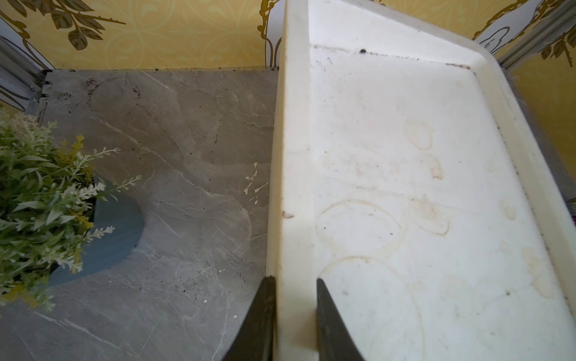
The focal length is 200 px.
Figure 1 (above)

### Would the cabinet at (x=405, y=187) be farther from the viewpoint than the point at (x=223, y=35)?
No

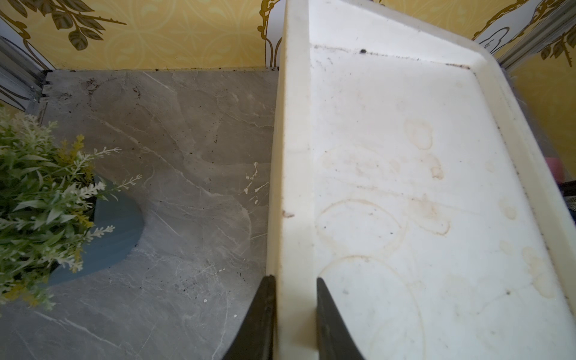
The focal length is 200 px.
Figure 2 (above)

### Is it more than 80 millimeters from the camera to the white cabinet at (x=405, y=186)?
Yes

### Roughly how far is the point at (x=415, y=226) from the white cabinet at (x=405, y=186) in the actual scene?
24 millimeters

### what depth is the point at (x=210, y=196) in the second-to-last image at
341 millimeters

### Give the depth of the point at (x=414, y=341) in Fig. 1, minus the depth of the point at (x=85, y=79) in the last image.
-280 millimeters

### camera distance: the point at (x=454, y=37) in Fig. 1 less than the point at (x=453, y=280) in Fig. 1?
No

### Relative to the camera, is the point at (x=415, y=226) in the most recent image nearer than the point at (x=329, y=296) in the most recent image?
No

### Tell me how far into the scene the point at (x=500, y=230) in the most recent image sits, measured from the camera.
140 millimeters

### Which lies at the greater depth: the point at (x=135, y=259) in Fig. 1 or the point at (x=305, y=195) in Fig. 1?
The point at (x=135, y=259) in Fig. 1

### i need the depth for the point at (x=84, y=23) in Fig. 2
337 millimeters

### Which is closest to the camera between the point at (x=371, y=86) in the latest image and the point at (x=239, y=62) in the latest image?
The point at (x=371, y=86) in the latest image

